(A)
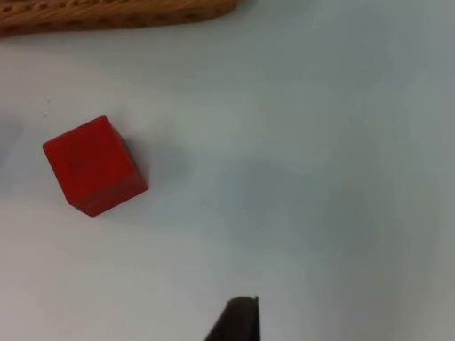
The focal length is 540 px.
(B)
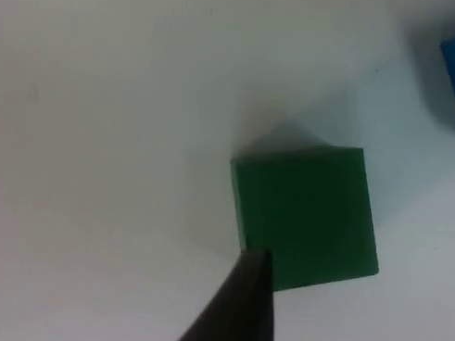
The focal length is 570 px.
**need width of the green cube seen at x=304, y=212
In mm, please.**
50 mm

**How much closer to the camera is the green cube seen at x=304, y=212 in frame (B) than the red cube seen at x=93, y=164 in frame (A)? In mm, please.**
168 mm

